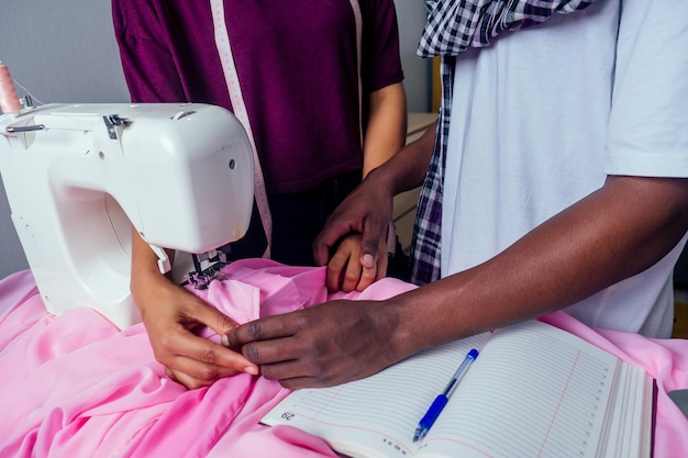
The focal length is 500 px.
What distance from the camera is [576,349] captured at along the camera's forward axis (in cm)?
60

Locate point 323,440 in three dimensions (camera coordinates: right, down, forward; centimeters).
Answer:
(-2, 21, 49)

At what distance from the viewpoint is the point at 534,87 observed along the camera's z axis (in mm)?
675

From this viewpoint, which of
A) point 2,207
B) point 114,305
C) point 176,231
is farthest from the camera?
point 2,207

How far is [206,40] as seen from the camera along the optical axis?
2.89ft

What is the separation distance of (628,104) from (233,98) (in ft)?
2.15

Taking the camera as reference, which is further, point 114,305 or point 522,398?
point 114,305

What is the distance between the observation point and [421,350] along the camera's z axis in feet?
1.96

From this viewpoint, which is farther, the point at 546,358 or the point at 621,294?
the point at 621,294

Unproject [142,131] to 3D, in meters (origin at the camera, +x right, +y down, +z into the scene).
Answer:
(-0.24, -0.12, 0.59)

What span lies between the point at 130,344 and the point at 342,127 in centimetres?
57

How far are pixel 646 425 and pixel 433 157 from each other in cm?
58

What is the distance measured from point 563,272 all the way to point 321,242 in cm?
45

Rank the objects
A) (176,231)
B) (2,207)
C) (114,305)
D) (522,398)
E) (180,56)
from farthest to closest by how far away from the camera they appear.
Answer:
(2,207), (180,56), (114,305), (176,231), (522,398)

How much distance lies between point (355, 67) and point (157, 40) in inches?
15.2

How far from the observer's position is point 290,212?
1.02 metres

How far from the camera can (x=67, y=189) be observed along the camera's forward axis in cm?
73

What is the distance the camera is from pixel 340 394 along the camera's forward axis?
0.56m

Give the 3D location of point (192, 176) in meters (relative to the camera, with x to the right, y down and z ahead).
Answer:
(-0.17, -0.06, 0.57)

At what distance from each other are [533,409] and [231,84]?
72 centimetres

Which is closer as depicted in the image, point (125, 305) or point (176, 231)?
point (176, 231)

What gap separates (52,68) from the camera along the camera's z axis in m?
1.14

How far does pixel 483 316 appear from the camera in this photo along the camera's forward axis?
0.57m
